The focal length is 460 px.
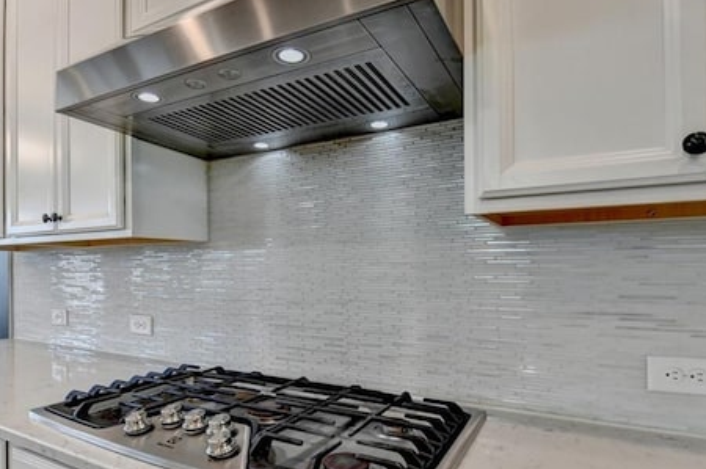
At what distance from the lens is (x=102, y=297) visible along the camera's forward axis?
1.92 m

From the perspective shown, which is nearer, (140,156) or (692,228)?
(692,228)

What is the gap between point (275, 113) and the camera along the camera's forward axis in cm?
122

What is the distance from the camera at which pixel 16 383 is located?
4.70 feet

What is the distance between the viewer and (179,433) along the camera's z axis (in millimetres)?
948

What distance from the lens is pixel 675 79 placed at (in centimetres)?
77

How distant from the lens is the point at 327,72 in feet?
3.30

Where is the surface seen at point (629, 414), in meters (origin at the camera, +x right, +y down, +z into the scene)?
(0.62, 0.41, 1.02)

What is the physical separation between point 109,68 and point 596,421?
1399 mm

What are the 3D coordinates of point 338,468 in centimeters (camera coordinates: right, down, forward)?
(-3, 40, 75)

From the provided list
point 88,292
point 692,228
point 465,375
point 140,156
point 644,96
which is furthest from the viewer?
point 88,292

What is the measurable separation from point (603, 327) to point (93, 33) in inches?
65.7

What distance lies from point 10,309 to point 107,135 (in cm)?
146

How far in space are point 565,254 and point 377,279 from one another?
0.50 meters

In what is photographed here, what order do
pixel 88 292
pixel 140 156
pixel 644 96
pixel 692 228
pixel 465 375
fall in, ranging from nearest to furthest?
pixel 644 96 → pixel 692 228 → pixel 465 375 → pixel 140 156 → pixel 88 292

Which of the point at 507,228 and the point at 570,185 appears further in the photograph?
the point at 507,228

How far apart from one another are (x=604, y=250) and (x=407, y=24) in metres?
0.67

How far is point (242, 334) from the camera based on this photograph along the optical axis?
1549 mm

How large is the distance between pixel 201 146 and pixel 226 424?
0.94m

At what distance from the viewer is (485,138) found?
889 millimetres

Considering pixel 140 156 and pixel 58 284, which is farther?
pixel 58 284

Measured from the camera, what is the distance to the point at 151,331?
5.75 feet

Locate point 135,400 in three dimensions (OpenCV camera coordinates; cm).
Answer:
(-57, 44, 115)
